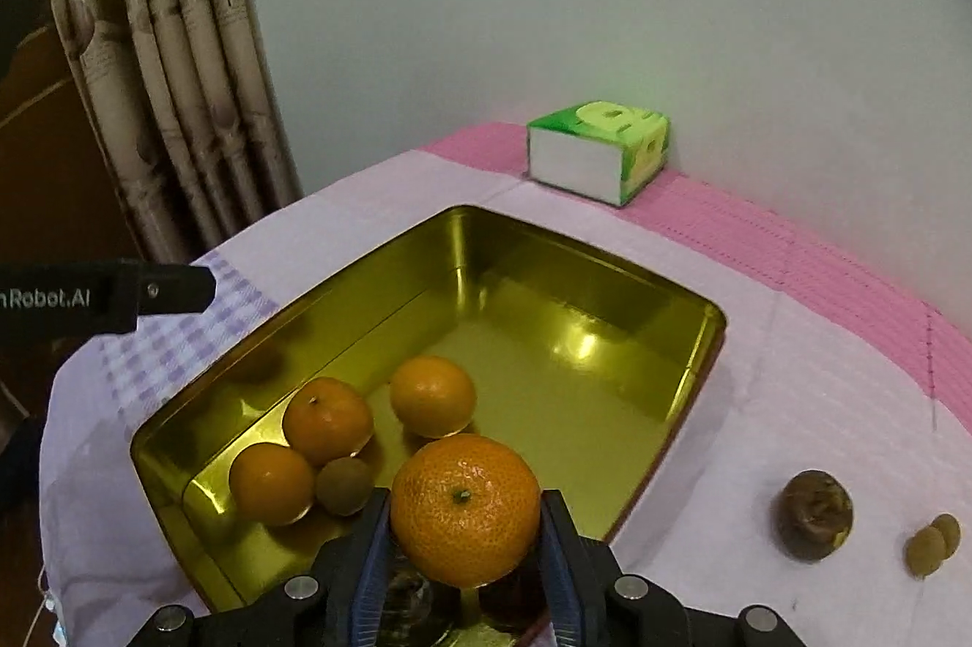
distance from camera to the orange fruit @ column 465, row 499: 97 mm
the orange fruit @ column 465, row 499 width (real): 35 mm
